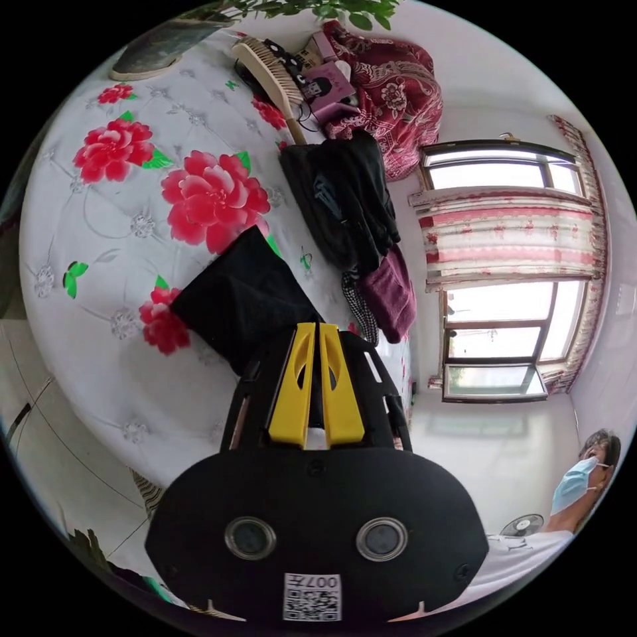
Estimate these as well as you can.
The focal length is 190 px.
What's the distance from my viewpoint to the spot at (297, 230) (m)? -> around 0.436 meters
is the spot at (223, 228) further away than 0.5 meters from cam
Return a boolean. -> false
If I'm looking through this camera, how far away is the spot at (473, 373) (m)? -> around 2.262 meters
